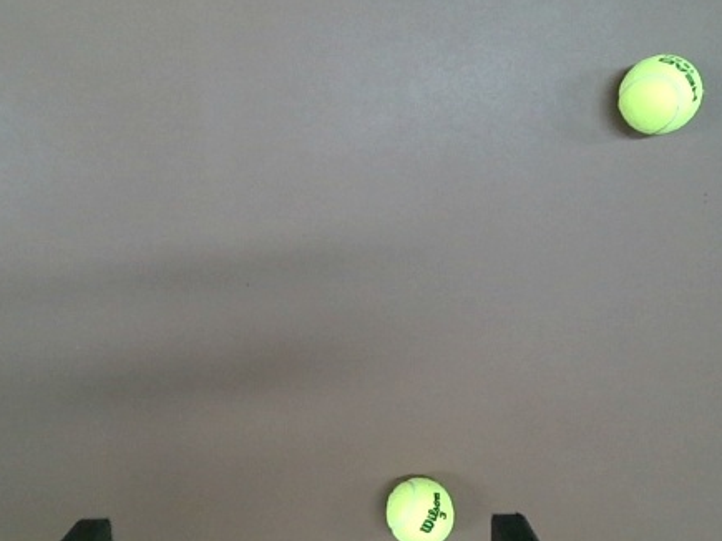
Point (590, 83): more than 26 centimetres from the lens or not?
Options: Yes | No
Yes
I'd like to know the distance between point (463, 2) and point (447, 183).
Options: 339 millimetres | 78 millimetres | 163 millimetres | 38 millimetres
163 millimetres
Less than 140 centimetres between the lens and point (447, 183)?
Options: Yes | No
Yes
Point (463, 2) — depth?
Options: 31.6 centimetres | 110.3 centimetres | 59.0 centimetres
59.0 centimetres
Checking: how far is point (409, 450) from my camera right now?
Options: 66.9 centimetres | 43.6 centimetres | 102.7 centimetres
66.9 centimetres
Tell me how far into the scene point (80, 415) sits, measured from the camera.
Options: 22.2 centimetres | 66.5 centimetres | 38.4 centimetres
66.5 centimetres
